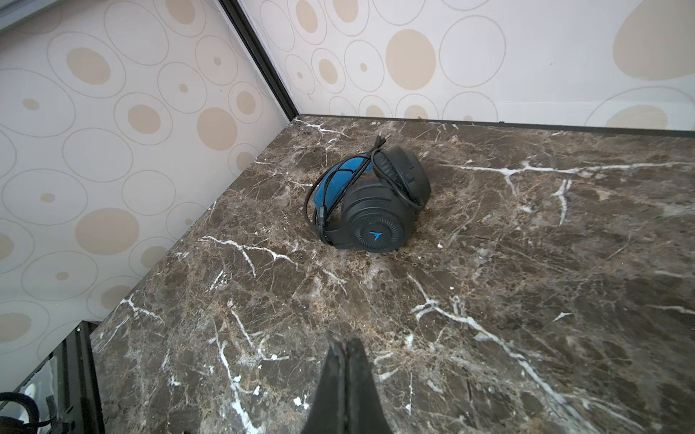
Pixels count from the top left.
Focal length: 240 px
**Question:** Teleop check — nudging the hand 10 inches forward, would it still be short of the black headphones at 382,201?
[1] Yes
[2] No
**Answer:** [2] No

**Question:** Which way must you shift to be aligned with the black headphones at 382,201: left or right?
[1] right
[2] left
**Answer:** [1] right

